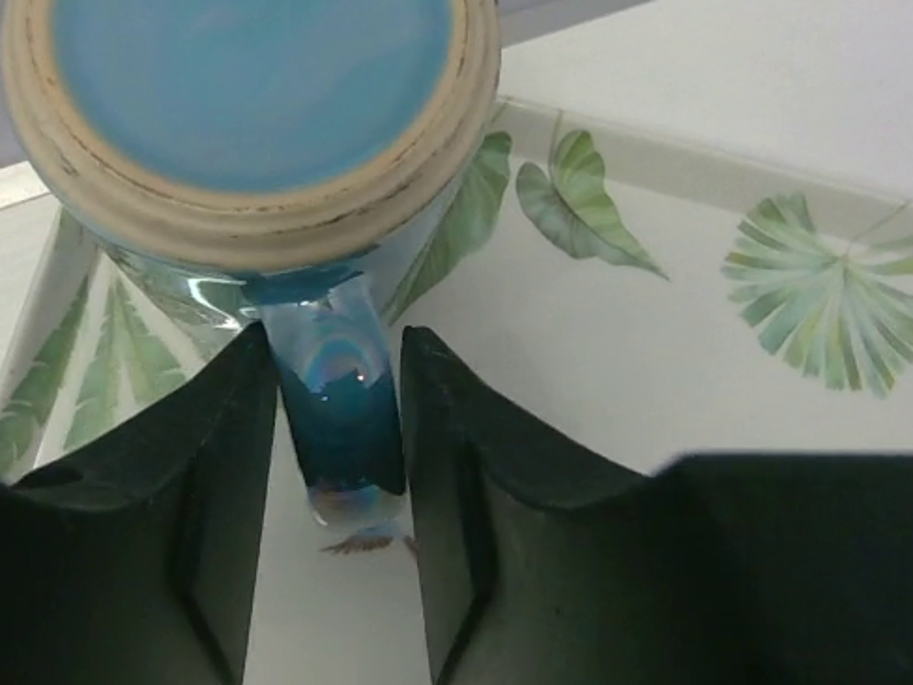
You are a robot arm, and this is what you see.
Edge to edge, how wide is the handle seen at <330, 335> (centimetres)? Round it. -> Best guess: 2 centimetres.
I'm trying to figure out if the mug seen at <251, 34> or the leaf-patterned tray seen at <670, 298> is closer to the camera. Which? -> The mug.
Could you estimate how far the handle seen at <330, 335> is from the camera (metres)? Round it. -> It's roughly 0.12 metres from the lens.
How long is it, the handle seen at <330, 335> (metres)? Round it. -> Around 0.04 metres, longest side.
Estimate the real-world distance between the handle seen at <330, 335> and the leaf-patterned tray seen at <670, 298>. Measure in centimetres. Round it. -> Approximately 15 centimetres.
